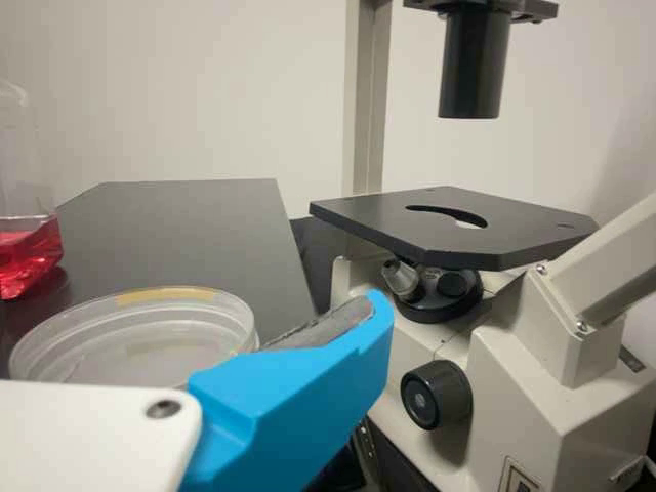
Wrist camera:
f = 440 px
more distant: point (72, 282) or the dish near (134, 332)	point (72, 282)
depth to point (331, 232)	93.8 cm
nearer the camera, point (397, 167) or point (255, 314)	point (255, 314)
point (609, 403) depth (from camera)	27.7 cm
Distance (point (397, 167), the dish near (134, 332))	90.3 cm
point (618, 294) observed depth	25.7 cm
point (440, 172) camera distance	98.5 cm
